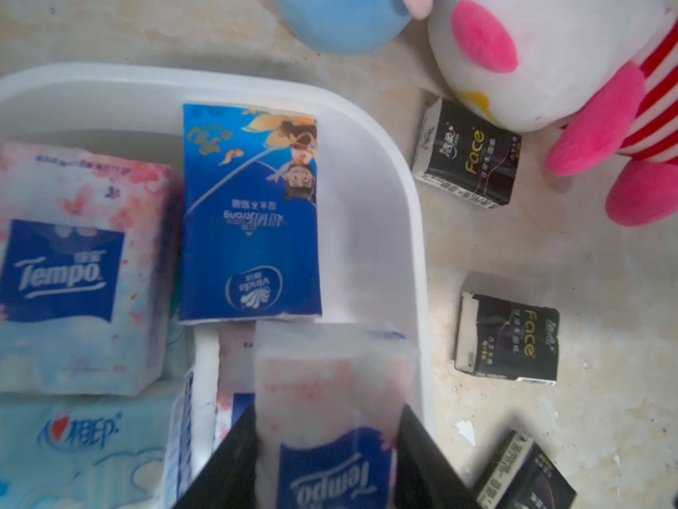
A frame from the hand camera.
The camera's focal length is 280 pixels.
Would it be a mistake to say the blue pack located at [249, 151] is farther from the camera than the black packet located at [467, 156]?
yes
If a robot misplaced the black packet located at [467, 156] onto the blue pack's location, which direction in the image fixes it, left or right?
right
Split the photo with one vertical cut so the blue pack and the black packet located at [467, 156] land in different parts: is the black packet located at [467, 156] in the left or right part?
right
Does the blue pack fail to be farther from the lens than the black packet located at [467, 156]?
yes
